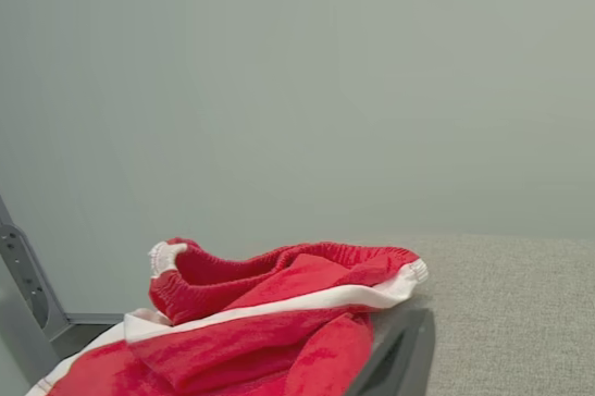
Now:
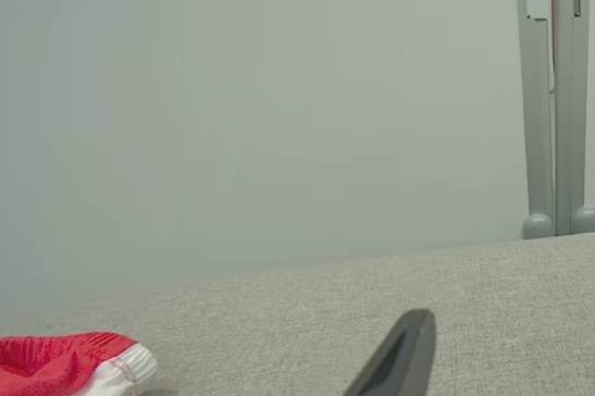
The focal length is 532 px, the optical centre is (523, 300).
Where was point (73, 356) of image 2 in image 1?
[388, 257]
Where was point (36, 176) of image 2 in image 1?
[272, 140]
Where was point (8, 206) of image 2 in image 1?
[246, 159]
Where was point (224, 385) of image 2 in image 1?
[462, 298]
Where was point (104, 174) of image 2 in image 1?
[323, 146]
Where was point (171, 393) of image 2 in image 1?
[428, 297]
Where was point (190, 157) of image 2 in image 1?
[390, 142]
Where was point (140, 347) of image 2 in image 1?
[421, 261]
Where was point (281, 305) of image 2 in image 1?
[489, 256]
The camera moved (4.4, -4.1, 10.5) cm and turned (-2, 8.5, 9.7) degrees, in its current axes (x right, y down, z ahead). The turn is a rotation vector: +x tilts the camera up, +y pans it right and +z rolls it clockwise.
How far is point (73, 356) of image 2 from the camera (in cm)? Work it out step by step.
Same point in image 1: (388, 257)
Lens distortion: too large to triangulate
Estimated depth: about 20.6 cm
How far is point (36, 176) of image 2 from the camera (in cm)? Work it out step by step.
Same point in image 1: (272, 140)
Lens distortion: too large to triangulate
Estimated depth: about 55.0 cm
